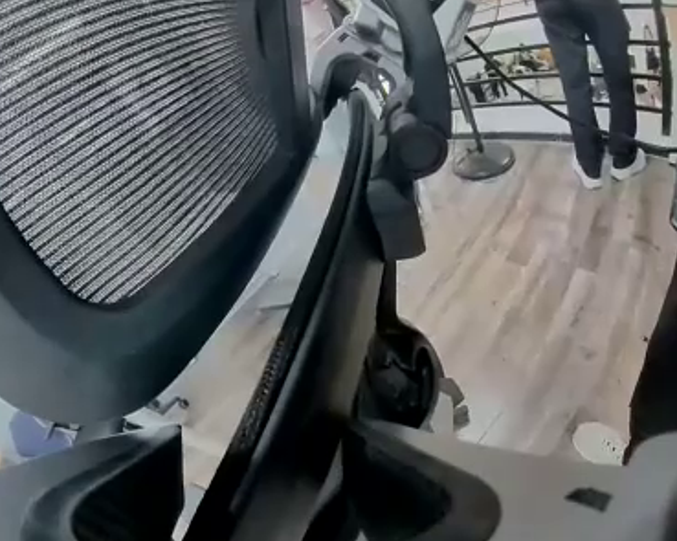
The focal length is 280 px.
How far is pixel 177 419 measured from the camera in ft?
4.80

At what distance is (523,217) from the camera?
4.164 feet

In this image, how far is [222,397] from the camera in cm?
143.9

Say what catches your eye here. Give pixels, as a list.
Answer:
- mesh panel (107,96)

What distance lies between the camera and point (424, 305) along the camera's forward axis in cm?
122.2

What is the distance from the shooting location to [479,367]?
0.94 metres

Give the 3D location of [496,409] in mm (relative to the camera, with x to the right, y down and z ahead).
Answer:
(532, 436, 822)

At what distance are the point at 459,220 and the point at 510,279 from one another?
1.516 feet

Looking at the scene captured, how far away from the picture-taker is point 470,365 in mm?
959

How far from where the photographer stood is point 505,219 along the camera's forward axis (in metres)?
1.32

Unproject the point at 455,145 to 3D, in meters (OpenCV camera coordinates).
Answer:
(0.854, -0.876, 1.905)

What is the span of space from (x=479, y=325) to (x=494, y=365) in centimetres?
17.2

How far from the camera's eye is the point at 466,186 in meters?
1.60
